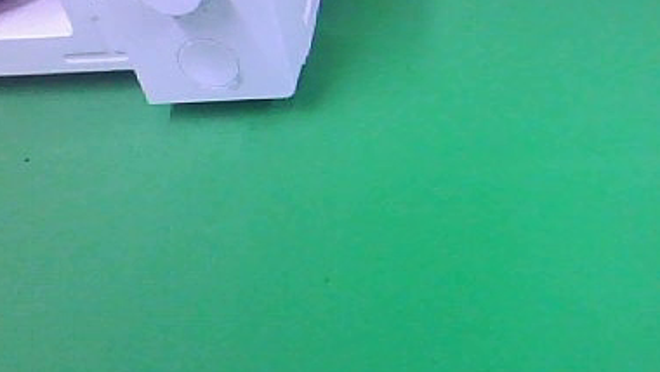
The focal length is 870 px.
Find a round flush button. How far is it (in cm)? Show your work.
Location: (209, 61)
Opposite edges: (179, 63), (238, 63)
Apparent size = 238 − 179 = 59 px
Real size ≈ 3.4 cm
Distance from the camera = focal length × real size / apparent size = 870 × 3.4 / 59 = 50.1 cm
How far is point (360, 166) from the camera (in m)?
0.504
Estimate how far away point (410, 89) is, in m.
0.544
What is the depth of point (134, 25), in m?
0.482
